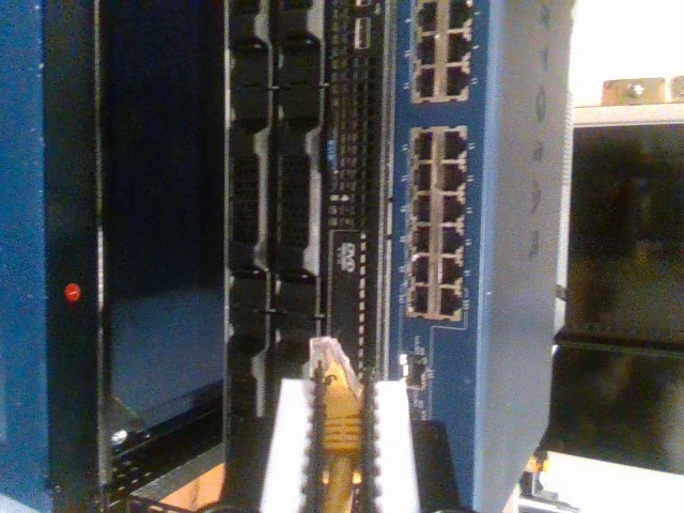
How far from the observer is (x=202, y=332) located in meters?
0.501

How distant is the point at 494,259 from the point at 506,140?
0.187 ft

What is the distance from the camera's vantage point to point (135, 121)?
0.411 metres

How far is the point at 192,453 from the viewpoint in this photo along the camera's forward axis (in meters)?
0.503

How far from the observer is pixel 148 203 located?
0.431 metres

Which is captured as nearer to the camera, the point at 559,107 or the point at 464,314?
the point at 464,314

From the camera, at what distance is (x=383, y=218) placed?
0.976 ft

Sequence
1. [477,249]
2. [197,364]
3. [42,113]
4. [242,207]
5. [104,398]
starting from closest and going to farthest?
[477,249], [242,207], [42,113], [104,398], [197,364]

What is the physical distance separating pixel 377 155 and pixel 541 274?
17.7 centimetres

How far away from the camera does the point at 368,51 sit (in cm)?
29.4

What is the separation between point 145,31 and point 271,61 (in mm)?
144

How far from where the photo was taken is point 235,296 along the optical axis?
12.96 inches

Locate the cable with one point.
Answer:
[338,413]

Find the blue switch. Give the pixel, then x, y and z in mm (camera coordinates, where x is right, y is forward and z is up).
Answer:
(481, 214), at (58, 286, 18)

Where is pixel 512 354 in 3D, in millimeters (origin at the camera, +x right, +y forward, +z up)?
(87, 351, -54)

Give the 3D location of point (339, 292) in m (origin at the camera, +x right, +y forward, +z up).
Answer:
(-0.005, 0.307, -0.018)

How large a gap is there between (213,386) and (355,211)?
0.276m

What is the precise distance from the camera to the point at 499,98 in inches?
11.59
